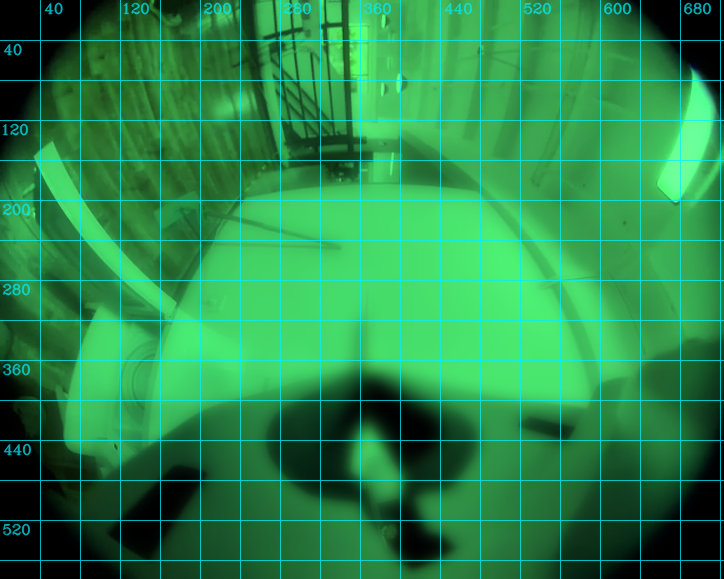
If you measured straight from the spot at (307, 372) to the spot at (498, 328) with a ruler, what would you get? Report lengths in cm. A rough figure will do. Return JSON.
{"value_cm": 73}

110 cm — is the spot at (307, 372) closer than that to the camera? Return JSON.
{"value": true}

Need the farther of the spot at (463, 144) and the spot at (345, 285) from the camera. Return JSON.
{"value": "spot at (463, 144)"}

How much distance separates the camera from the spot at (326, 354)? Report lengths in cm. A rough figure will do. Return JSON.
{"value_cm": 54}

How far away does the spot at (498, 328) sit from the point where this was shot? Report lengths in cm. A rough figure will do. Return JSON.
{"value_cm": 57}

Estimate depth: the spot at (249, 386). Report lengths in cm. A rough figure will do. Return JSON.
{"value_cm": 44}

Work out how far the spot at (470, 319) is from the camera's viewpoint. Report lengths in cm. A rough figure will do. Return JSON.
{"value_cm": 60}

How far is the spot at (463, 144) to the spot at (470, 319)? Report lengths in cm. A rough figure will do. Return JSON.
{"value_cm": 399}

